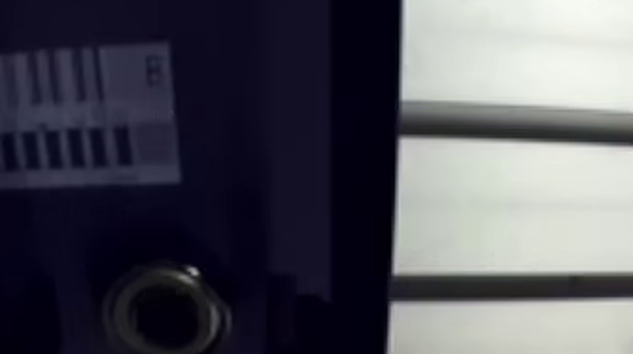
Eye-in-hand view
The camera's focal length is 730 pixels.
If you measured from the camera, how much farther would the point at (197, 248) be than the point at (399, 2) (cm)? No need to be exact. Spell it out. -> five centimetres
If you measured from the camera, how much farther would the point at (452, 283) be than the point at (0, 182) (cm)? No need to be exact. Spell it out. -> three centimetres
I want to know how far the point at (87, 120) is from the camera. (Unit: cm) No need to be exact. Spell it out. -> seventeen centimetres
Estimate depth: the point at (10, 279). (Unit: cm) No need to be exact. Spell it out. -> nineteen centimetres
